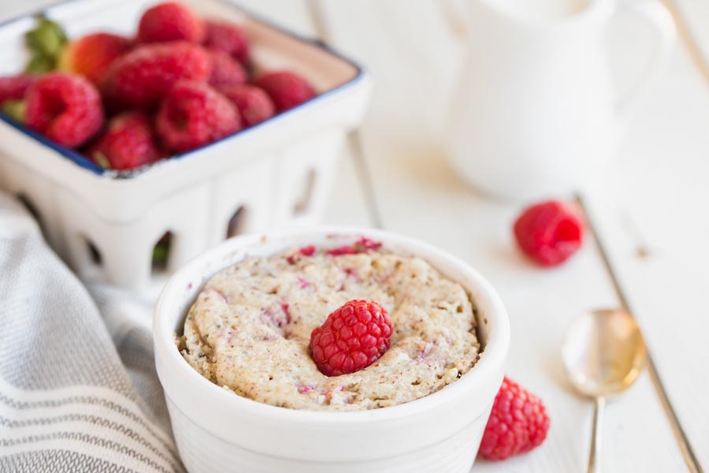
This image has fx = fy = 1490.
Prompt: Not the pixel distance, the real one: how far is the raspberry near (154, 72) from the spoon bowl near (603, 352), in meters? No need to be exact.
Response: 0.15 meters.

Prompt: Along its longest axis, how long is the raspberry near (154, 72), in meters? No need to be exact.
Response: 0.03 meters.

Prompt: How far into the scene is the raspberry near (154, 72), counting from the camera, in meters? No need to be exact.
Response: 0.43 meters.

Prompt: Would a 0.01 meters slot accommodate the spoon bowl near (603, 352) widthwise?
Response: No.

